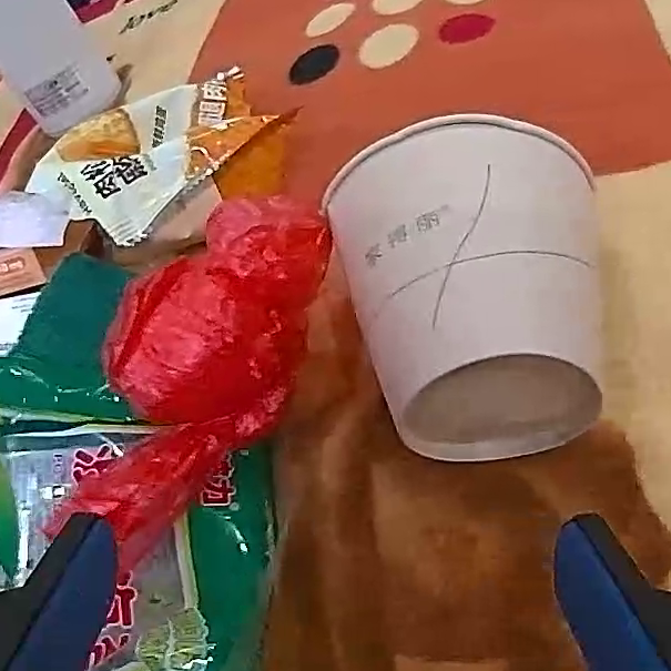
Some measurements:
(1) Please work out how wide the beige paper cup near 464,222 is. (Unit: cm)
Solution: 6.6
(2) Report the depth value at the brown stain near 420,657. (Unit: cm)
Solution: 16.2
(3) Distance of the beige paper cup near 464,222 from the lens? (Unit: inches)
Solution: 6.7
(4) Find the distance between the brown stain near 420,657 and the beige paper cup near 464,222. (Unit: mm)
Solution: 112
